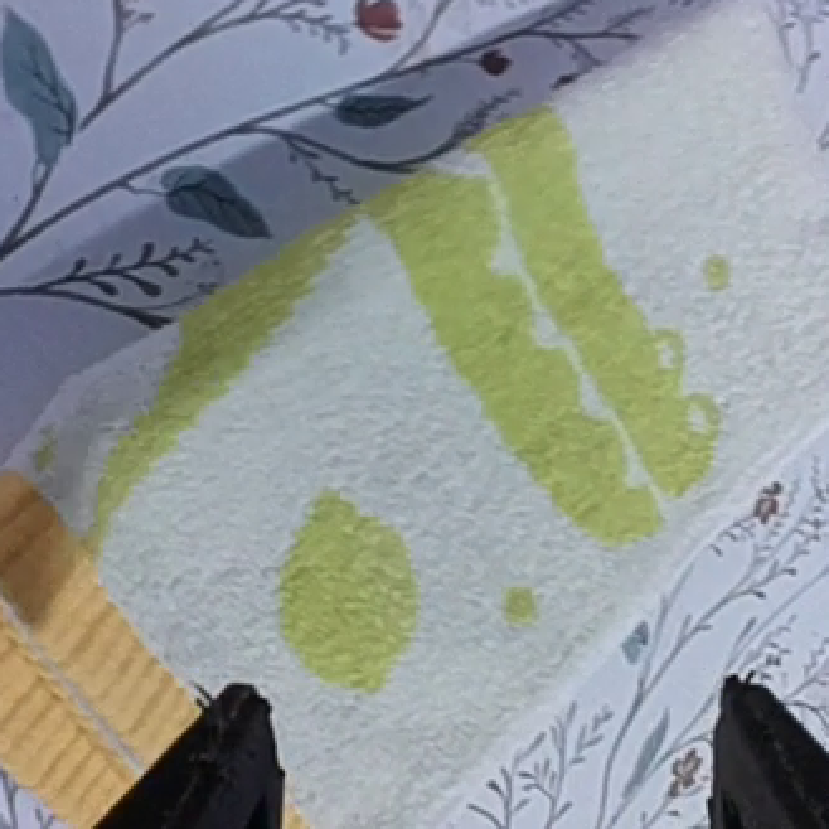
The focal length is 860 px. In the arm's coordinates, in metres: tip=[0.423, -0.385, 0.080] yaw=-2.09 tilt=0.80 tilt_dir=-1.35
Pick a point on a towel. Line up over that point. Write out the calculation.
Towel: at (391, 487)
Spot straight below the gripper: (285, 599)
Error right in the image ≈ 0.023 m
Error up in the image ≈ 0.019 m
Image right, in the arm's axes = (cos(yaw), sin(yaw)) = (cos(-2.09), sin(-2.09)) = (-0.496, -0.868)
Image up, in the arm's axes = (-sin(yaw), cos(yaw)) = (0.868, -0.496)
Move = error right × image right + error up × image up = 0.023 × (-0.496, -0.868) + 0.019 × (0.868, -0.496) = (0.005, -0.029) m
Goal = tip + move = (0.423, -0.385) + (0.005, -0.029) = (0.428, -0.414) m
Distance to move = √(0.005² + (-0.029)²) = 0.029 m
Lined up already (within 0.02 m)? 0.029 ≥ 0.02, so no
